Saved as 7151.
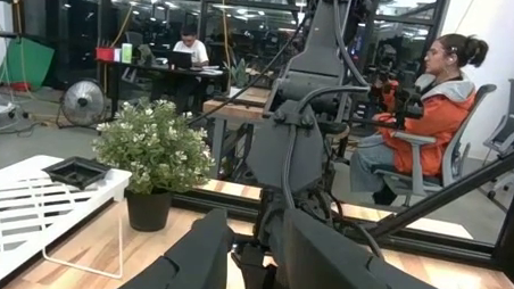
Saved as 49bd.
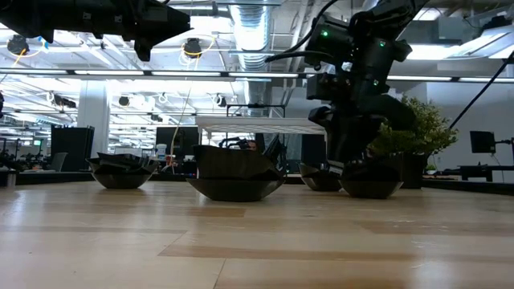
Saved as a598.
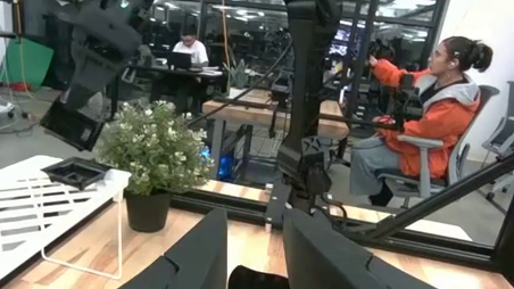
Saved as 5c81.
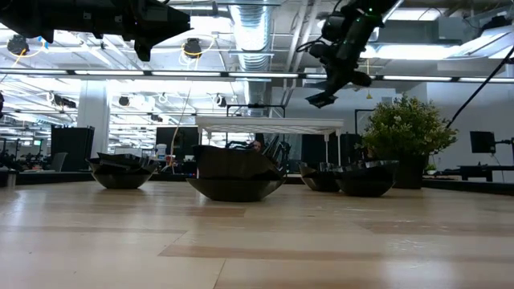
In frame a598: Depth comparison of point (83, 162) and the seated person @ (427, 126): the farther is the seated person @ (427, 126).
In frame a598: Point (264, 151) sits 3.1m from the camera.
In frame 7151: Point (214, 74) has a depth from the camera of 3.4m.
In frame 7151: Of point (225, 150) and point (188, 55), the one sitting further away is point (188, 55).
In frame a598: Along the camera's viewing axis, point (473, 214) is 2.9m out.
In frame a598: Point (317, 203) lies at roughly 0.7m from the camera.
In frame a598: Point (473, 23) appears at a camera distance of 3.9m.
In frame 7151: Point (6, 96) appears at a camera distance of 3.8m.
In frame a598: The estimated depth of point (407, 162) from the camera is 2.0m.
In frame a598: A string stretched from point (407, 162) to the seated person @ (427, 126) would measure 0.3m.
